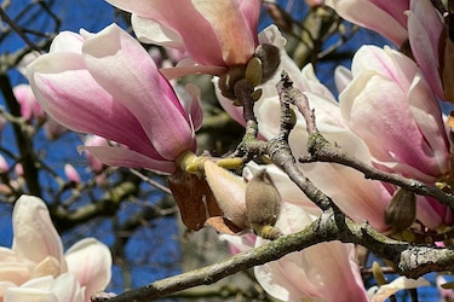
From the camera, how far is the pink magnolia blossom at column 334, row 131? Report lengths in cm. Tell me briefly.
Roughly 56.8 centimeters from the viewpoint.
